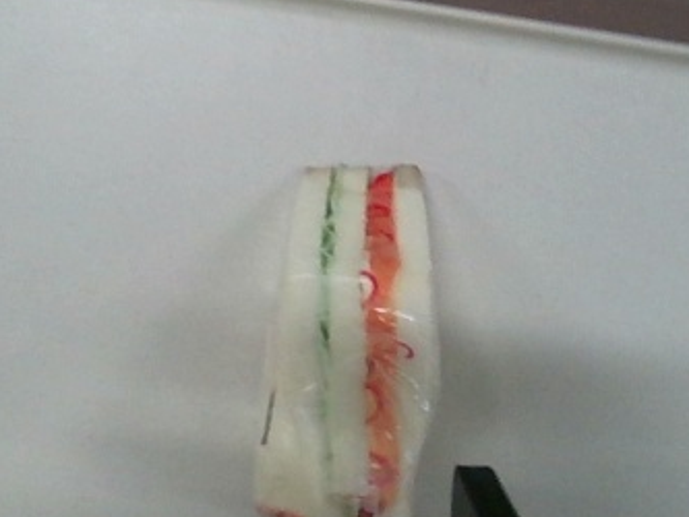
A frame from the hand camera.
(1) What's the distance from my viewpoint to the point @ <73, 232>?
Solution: 319 millimeters
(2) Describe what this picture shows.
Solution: A layered item with green and red-orange fillings between white slices, in clear wrapping, sits on a plain pale surface, with a dark tip poking in at the bottom edge.
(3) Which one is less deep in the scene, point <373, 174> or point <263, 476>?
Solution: Point <263, 476>
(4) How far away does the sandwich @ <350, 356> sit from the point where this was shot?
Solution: 264 millimeters
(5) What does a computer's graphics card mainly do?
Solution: It processes and renders the images that are shown on the screen.
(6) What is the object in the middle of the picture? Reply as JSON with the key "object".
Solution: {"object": "wrapped sandwich"}
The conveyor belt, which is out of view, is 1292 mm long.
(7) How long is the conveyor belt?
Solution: 1292 mm
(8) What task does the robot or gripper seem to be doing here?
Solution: Probably picking up or placing the item
